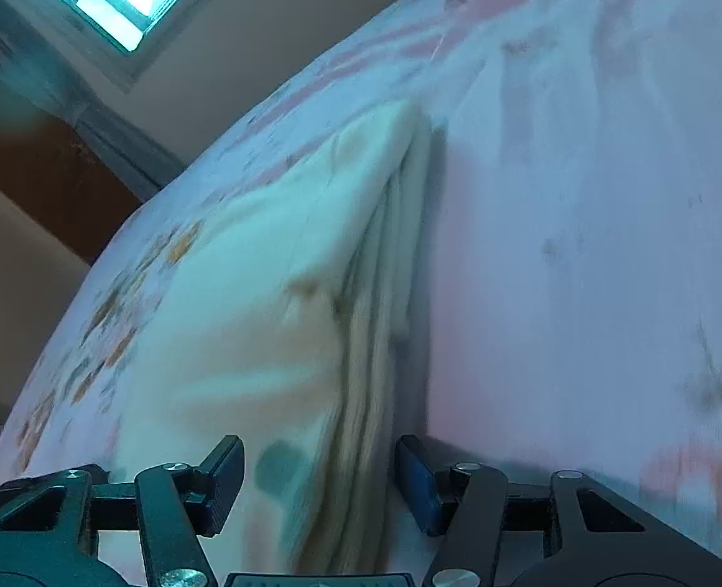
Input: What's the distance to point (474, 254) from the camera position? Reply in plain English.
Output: Looks like 17 cm.
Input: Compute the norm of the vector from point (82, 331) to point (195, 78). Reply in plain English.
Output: I get 132 cm.
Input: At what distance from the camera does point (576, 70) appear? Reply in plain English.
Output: It's about 21 cm away.
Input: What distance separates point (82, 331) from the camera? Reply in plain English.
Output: About 72 cm from the camera.
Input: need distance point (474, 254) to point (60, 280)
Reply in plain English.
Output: Roughly 287 cm.
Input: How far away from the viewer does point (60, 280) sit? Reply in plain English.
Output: Estimated at 237 cm.
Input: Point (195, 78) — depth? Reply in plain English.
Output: Close to 164 cm.
